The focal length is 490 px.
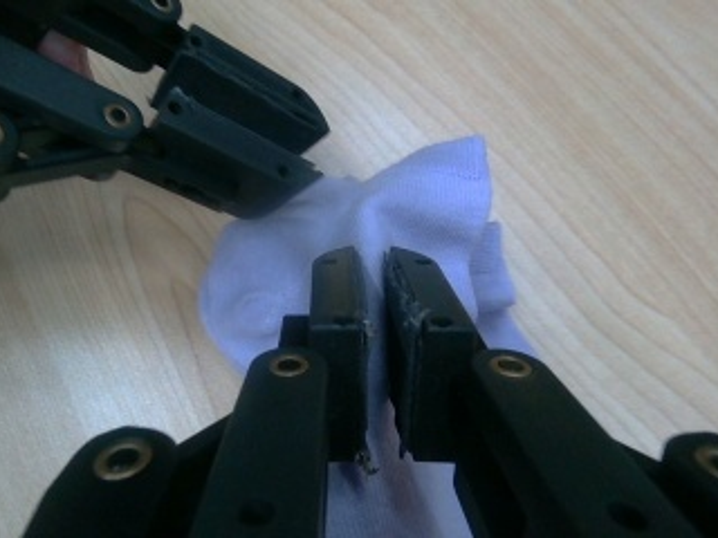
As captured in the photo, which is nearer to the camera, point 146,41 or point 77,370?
point 146,41

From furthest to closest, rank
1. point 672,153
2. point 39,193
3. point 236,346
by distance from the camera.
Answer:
point 672,153
point 39,193
point 236,346

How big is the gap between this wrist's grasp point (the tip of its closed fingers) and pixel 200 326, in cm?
7.0

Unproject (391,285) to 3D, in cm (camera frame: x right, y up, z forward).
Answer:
(0.6, -0.3, 9.1)

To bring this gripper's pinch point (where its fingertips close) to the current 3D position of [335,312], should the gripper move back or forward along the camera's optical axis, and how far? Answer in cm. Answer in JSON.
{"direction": "back", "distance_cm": 3.5}

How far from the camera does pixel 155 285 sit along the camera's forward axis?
6.38 inches

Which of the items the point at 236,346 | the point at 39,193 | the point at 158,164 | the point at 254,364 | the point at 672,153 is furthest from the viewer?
the point at 672,153

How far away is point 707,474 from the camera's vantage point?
5.6 cm

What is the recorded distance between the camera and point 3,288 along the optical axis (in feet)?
0.52

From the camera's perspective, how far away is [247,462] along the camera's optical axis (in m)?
0.05

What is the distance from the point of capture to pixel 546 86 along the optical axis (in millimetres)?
202

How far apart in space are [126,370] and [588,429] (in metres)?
0.14

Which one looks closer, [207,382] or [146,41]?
[146,41]

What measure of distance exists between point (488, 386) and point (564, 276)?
118 mm

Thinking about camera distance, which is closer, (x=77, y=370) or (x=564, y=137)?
(x=77, y=370)

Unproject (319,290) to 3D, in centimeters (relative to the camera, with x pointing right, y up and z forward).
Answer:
(-0.7, -0.4, 8.5)

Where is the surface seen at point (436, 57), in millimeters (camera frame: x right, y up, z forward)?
(32, 88, 205)

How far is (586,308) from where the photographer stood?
0.17m

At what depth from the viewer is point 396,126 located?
0.629 ft

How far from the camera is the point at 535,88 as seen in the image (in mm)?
202

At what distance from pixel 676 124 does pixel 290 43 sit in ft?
0.52

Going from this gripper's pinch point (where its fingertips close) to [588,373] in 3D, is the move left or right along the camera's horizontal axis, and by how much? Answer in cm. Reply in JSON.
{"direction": "right", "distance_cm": 7.2}

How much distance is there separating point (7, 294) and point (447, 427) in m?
0.16

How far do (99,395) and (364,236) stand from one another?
107 millimetres

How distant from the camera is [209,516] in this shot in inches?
1.81

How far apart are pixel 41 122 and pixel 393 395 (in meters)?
0.08

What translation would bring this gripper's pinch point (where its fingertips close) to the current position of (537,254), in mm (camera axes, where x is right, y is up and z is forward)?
(61, 11, 62)
